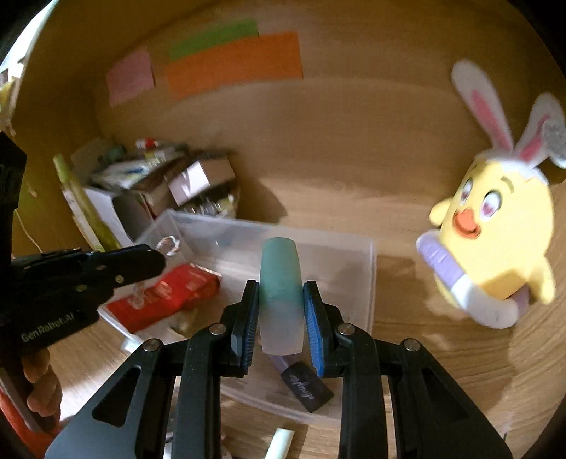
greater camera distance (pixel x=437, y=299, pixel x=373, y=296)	pixel x=437, y=299
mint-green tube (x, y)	x=281, y=279
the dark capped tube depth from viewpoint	0.14 meters
